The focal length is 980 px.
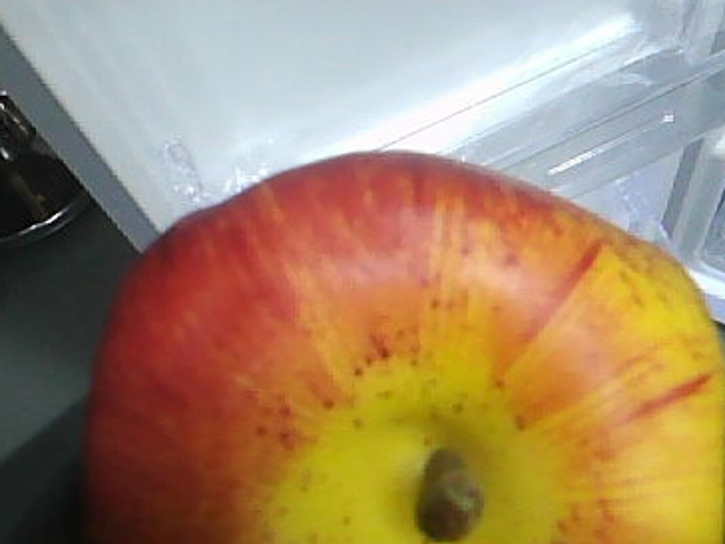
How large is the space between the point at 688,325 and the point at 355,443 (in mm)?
33

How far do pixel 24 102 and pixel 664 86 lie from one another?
0.894 feet

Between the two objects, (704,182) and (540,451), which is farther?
(704,182)

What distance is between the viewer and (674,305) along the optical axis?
9.3 centimetres

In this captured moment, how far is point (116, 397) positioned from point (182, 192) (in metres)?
0.344

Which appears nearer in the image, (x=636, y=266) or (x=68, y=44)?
(x=636, y=266)

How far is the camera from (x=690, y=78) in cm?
43.6

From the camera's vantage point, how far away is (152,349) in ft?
0.312

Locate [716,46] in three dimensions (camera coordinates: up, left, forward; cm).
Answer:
(11.2, -17.5, 47.4)

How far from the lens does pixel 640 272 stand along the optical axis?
0.093 m

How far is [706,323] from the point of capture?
9.7 centimetres

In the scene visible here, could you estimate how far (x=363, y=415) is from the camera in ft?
0.290

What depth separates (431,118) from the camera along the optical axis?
507mm

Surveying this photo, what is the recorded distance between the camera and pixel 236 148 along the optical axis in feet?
1.471

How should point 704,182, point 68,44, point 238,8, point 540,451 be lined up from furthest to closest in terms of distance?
point 704,182 > point 238,8 > point 68,44 > point 540,451

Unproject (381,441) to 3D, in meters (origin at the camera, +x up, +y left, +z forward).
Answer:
(-0.015, -0.002, 0.088)

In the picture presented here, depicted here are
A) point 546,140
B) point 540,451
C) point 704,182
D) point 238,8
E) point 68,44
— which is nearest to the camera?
point 540,451

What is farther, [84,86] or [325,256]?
[84,86]

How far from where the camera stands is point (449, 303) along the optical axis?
0.289 ft

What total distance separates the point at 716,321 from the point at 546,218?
1.113m

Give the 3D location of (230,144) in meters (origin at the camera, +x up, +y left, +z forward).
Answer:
(0.058, 0.060, 0.445)

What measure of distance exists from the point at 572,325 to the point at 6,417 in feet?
4.046

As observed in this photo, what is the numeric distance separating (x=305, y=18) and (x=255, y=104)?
4.7 centimetres
